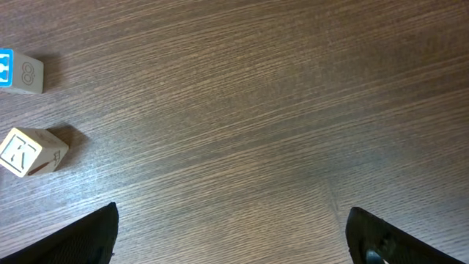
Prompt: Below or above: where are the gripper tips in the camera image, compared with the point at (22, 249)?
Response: In the camera image, the gripper tips are above the point at (22, 249).

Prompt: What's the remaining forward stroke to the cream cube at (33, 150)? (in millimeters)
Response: Still 88 millimeters.

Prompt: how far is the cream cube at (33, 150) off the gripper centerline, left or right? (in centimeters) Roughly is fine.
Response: Best guess: 16 centimeters to the left.

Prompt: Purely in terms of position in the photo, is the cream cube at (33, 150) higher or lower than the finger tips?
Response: The cream cube at (33, 150) is higher in the photo.

